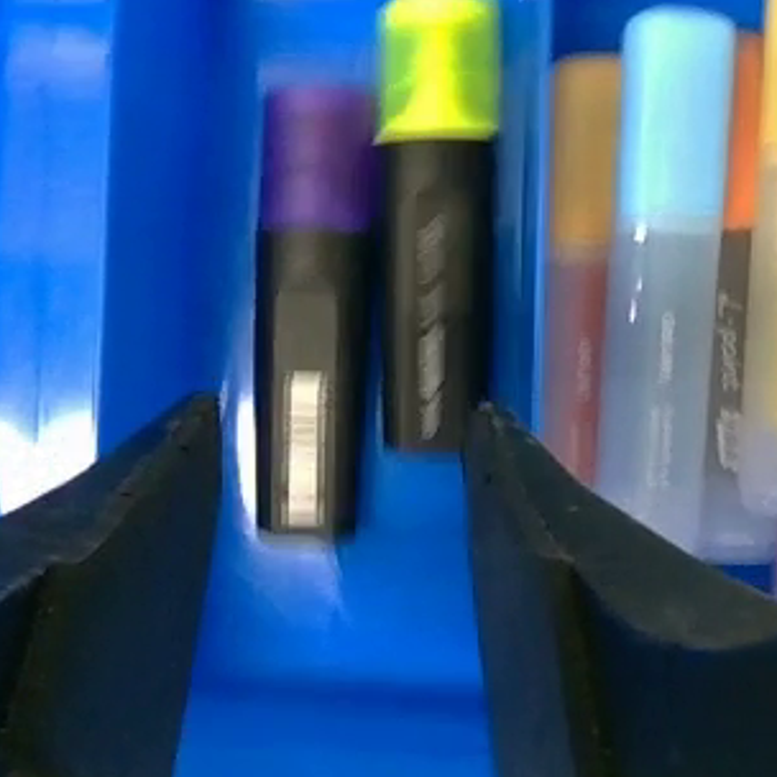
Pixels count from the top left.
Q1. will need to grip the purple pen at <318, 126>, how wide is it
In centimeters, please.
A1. ~2.5 centimeters.

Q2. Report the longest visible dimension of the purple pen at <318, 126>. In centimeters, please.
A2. ~10.2 centimeters.

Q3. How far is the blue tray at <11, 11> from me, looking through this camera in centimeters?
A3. ~25.4 centimeters.

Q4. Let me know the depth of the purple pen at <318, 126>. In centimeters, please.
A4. ~23.0 centimeters.

